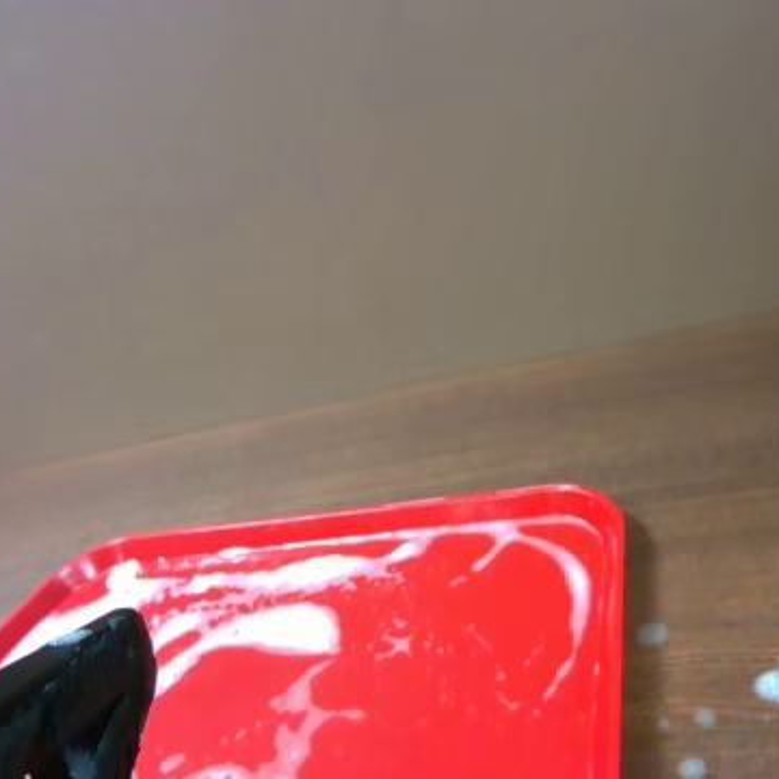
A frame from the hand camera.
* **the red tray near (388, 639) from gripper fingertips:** 295 mm
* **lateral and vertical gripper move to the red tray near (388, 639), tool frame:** 54 mm left, 202 mm down
